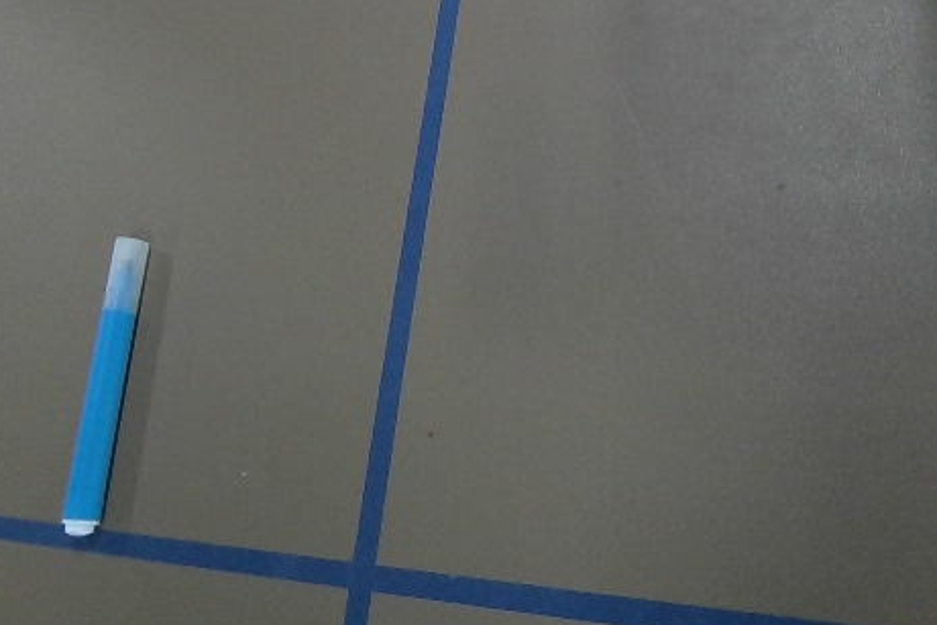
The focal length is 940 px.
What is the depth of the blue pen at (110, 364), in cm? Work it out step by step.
True size: about 13.4 cm
Endpoints: (79, 536), (133, 238)
Size in pixels = sqrt((133 - 79)^2 + (536 - 238)^2) = 303 px
Depth = focal length * true size / size in pixels = 940 * 13.4 / 303 = 41.6 cm
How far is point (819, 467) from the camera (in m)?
0.34
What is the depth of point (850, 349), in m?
0.35
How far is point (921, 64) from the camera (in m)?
0.38
